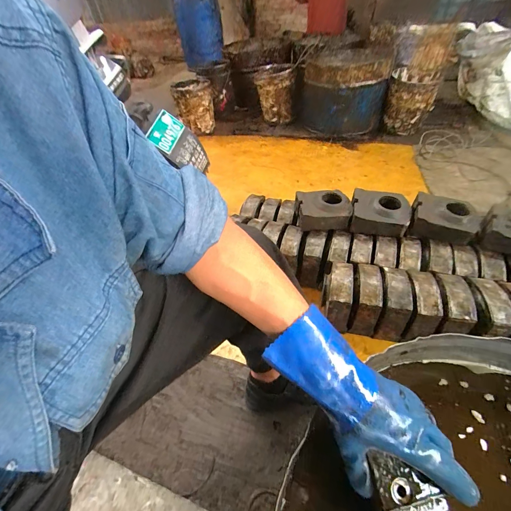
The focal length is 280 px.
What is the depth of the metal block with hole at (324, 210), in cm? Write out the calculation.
Edges: (297, 210), (352, 210)
Physical span ≈ 19.8 cm
Apparent span = 352 - 297 = 55 px
Distance = focal length · physical span / apparent span = 280 · 19.8 / 55 = 100.8 cm
